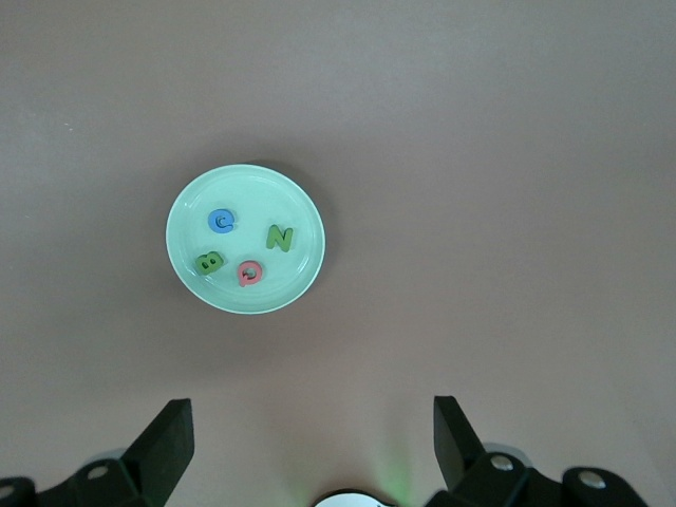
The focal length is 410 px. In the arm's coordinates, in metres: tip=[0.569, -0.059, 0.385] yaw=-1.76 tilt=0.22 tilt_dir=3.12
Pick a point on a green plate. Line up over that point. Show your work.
Green plate: at (305, 205)
Where the gripper would land: (317, 208)
Error right in the picture: about -0.015 m
Error up in the picture: about 0.001 m
Picture right, in the arm's axes = (cos(yaw), sin(yaw)) = (cos(-1.76), sin(-1.76)) = (-0.188, -0.982)
Picture up, in the arm's axes = (-sin(yaw), cos(yaw)) = (0.982, -0.188)
Move = error right * picture right + error up * picture up = -0.015 * (-0.188, -0.982) + 0.001 * (0.982, -0.188) = (0.004, 0.015) m
Target = tip + move = (0.569, -0.059) + (0.004, 0.015) = (0.573, -0.044) m
Distance to move = sqrt(0.004^2 + 0.015^2) = 0.016 m
Lined up before the move (within 0.02 m)? 0.016 < 0.02, so yes
